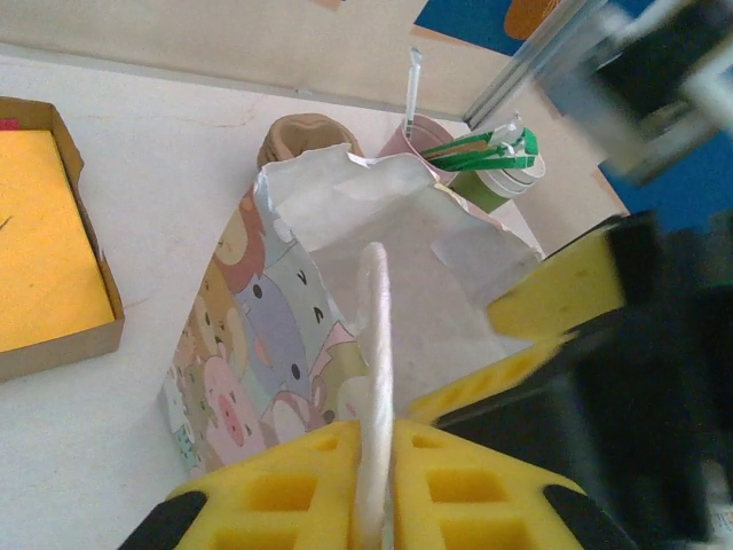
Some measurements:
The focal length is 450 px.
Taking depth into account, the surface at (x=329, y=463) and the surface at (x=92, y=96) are 52 centimetres apart.
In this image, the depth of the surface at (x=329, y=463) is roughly 7 centimetres.
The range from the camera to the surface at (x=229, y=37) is 56 centimetres.
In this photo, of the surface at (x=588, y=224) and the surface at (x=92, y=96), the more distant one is the surface at (x=588, y=224).
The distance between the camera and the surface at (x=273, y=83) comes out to 65 centimetres.
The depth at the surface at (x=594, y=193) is 76 centimetres.
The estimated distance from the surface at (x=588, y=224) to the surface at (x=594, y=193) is 5 centimetres.
